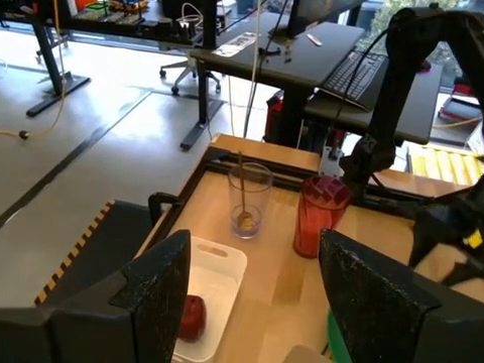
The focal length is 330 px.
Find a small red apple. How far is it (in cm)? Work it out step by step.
Pixel: (194, 317)
Edges: (189, 341), (199, 297)
Size in pixels = √((199 - 189)² + (341 - 297)²) = 45 px
Physical size ≈ 6.5 cm
Depth = focal length · physical size / size in pixels = 330 · 6.5 / 45 = 47.7 cm
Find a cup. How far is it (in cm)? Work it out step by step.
Pixel: (247, 205)
Edges: (230, 200), (267, 200)
Size in pixels = 267 - 230 = 37 px
Physical size ≈ 7.3 cm
Depth = focal length · physical size / size in pixels = 330 · 7.3 / 37 = 65.1 cm
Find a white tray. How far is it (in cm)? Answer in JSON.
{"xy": [218, 262], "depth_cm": 58.8}
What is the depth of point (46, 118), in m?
2.567
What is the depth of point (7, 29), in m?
3.784
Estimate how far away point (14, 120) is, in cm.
252.7
